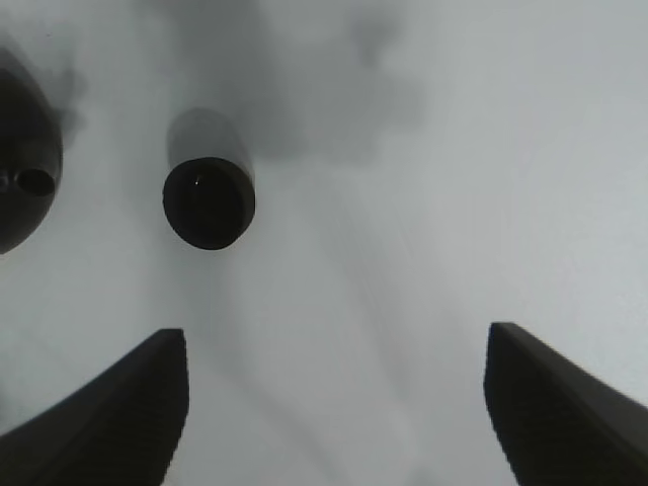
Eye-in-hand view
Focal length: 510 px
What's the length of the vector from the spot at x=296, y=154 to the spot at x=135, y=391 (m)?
0.205 metres
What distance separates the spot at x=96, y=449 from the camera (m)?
0.073 metres
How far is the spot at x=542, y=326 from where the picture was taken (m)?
0.272 metres
